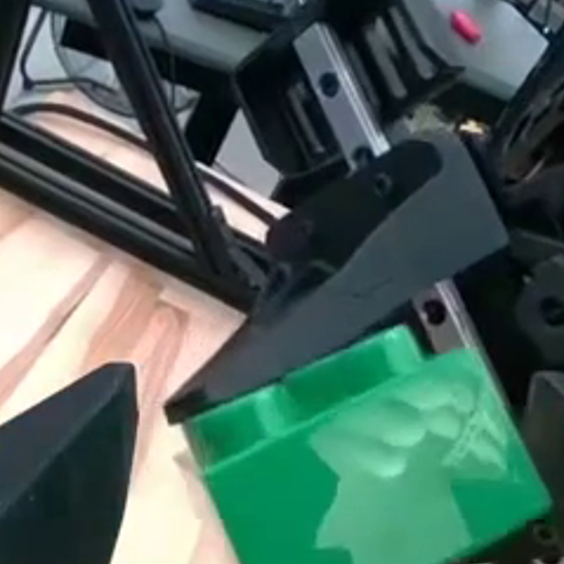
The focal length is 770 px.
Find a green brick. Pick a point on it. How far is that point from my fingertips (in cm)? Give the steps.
Where the fingertips would meet: at (337, 399), depth: about 10.9 cm
Green brick: at (369, 477), depth: about 7.6 cm
Forward = object depth - fingertip depth = 7.6 - 10.9 = -3.3 cm
Right of the fingertips: about 0.0 cm
Down from the fingertips: about 0.2 cm
Distance = sqrt(forward^2 + right^2 + down^2) = sqrt((-3.3)^2 + 0.0^2 + 0.2^2) = 3.3 cm
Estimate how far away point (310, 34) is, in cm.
19.1
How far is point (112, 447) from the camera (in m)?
0.093
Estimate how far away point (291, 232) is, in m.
0.190
